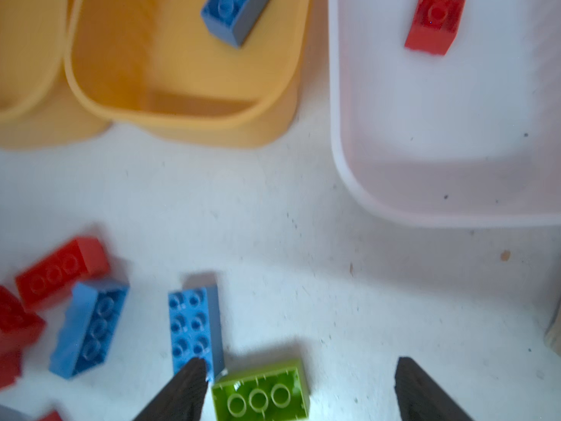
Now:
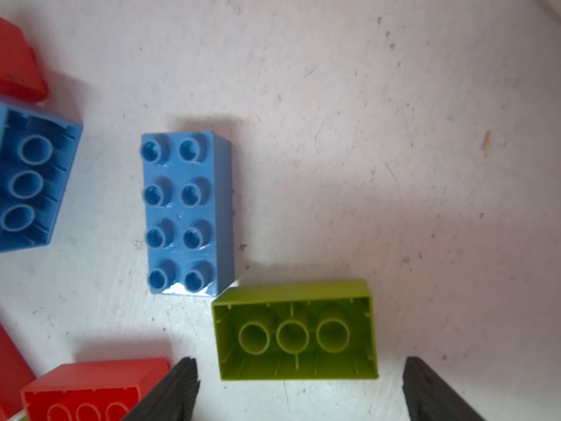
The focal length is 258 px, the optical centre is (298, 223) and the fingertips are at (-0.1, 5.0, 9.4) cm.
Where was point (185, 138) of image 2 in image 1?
[191, 293]
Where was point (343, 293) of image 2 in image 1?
[284, 368]
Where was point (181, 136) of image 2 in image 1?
[189, 292]
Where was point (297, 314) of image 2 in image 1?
[261, 385]
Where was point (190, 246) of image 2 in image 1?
[197, 353]
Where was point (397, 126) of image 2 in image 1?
[305, 266]
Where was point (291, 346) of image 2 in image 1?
[259, 407]
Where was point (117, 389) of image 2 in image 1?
out of view
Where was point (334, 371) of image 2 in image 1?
[284, 418]
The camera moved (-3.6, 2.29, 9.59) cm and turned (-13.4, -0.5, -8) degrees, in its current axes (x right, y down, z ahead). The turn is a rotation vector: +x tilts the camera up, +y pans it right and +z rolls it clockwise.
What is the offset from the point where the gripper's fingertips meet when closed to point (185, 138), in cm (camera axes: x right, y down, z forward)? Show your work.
Match in image 1: (191, 293)
Lens distortion: small, but non-square pixels can throw off triangulation
Depth by eye ≈ 10.1 cm
Right of the camera ≈ -4.4 cm
Down from the camera ≈ -3.1 cm
Offset = (right, down, depth) − fingertips = (-4.4, -3.1, 10.1) − (-0.1, 5.0, 9.4) = (-4.3, -8.1, 0.7) cm
Between the fingers? no
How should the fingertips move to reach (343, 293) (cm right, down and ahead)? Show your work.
Match in image 1: (284, 368)
Lens distortion: small
Corrected for the turn = (284, 368) rotated by (13.4, 0.5, 8) degrees = (273, 294)
Disparity in x = 273 − 343 = -70 px
Pixels from centre = 273 − 298 = -25 px
Depth = (focal length × move right − pixels from centre × move ahead) ÷ disparity = (258 × (-3.6) − (-25) × 9.59) ÷ (-70) = (-928.8 − (-239.75)) ÷ (-70) = -689.05 ÷ (-70) = 9.8 cm
Right of the camera ≈ 1.7 cm
Down from the camera ≈ 2.5 cm
Offset = (right, down, depth) − fingertips = (1.7, 2.5, 9.8) − (-0.1, 5.0, 9.4) = (1.8, -2.5, 0.4) cm
Between the fingers? no
